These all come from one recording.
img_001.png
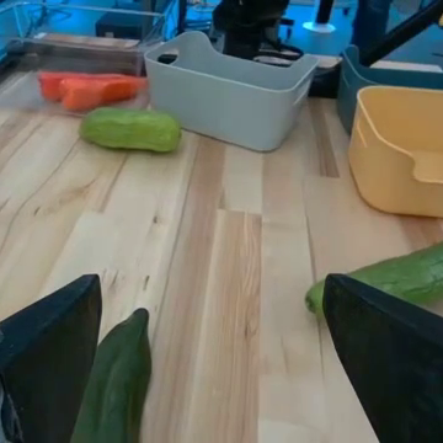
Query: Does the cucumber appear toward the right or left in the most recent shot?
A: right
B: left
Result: A
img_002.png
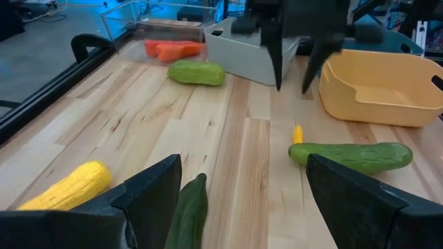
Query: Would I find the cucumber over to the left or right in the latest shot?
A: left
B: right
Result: B
